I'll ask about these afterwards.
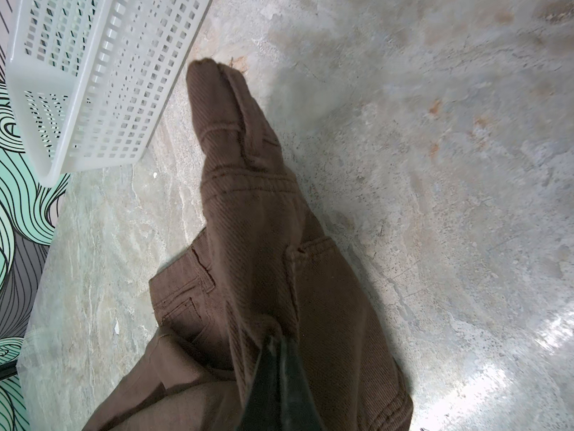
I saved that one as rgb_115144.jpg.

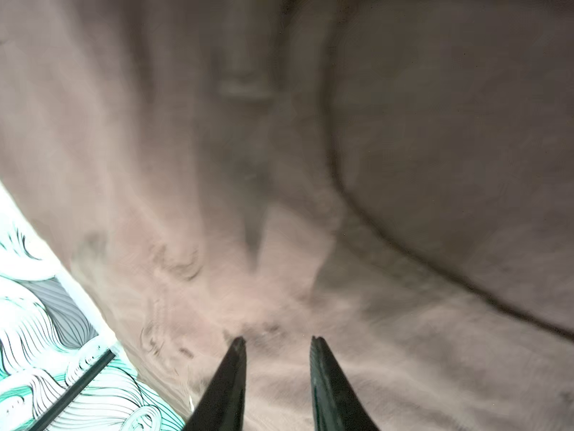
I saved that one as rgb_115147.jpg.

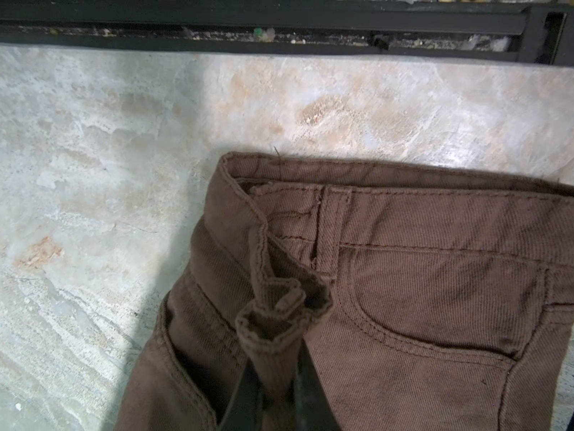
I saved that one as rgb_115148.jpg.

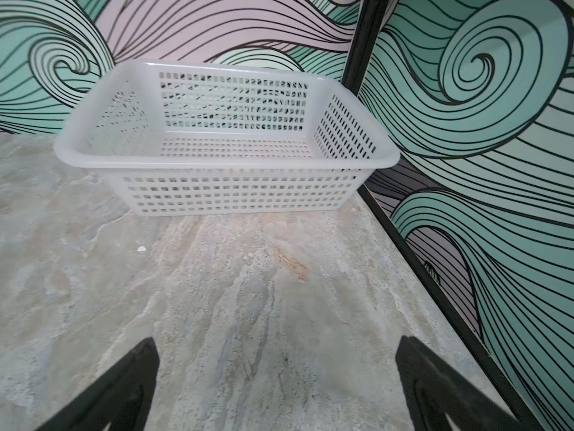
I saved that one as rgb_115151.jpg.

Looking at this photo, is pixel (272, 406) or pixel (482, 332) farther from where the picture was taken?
pixel (482, 332)
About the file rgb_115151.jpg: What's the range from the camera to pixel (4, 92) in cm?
about 35.4 centimetres
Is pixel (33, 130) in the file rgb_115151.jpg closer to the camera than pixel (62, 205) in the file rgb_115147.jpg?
no
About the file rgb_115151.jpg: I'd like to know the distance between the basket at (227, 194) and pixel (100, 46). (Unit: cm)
about 32.2 centimetres
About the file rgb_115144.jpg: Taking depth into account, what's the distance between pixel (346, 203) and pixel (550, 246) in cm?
about 11.7 centimetres
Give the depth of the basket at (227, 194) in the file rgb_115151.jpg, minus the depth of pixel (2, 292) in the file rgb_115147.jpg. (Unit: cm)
-22.6 centimetres
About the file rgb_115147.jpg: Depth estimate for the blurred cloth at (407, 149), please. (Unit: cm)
about 6.3 centimetres
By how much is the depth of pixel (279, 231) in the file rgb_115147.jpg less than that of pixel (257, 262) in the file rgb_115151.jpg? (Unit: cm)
17.8 centimetres
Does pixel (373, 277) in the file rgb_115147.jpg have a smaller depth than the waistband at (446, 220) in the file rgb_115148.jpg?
yes
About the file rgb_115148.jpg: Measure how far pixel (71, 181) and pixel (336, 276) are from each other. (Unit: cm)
about 20.8 centimetres
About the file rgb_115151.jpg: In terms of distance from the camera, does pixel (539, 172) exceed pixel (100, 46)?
no
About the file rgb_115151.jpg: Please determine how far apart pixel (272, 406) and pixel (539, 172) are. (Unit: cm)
about 32.6 centimetres
